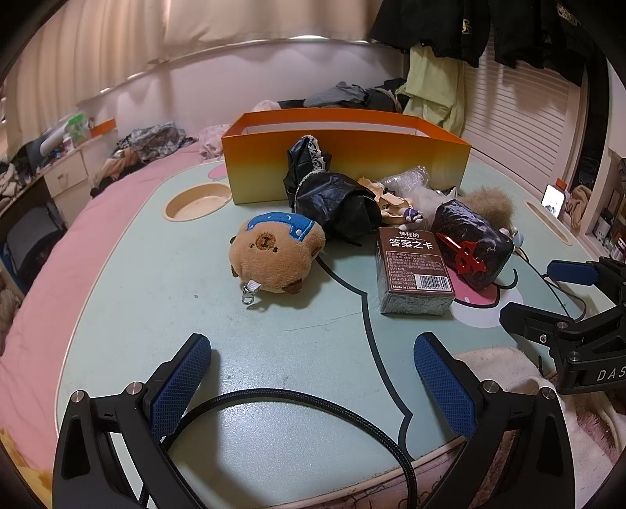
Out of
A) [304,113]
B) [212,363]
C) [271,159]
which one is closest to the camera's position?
[212,363]

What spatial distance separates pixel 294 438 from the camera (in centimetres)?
8.1

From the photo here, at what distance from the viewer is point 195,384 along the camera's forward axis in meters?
0.09

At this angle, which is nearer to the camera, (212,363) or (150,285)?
(212,363)

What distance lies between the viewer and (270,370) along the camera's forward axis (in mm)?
105

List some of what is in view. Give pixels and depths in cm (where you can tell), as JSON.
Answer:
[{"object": "black glossy block", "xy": [472, 243], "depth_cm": 12.5}, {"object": "braided black cable", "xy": [313, 403]}, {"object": "brown card box", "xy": [412, 269], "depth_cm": 12.5}, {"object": "mint cartoon-printed table", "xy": [195, 313], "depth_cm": 12.9}, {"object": "orange container", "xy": [348, 156], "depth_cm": 18.8}]

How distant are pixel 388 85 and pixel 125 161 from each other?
60.29 inches

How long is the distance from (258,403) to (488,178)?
0.42 meters

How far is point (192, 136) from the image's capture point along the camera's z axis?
1.16m

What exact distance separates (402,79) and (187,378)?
1.49 m

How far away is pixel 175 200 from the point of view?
23.3cm

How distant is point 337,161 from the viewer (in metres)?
0.19

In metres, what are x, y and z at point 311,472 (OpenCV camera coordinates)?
(-0.001, 0.082, 0.070)

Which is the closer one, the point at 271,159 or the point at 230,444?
the point at 230,444

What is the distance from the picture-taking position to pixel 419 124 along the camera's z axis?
26.8cm

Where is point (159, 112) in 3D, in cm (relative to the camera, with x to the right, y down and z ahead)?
(-91.0, -91.0, 99.8)

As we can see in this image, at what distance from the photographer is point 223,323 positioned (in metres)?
0.12

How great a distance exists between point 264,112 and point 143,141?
1.21 meters
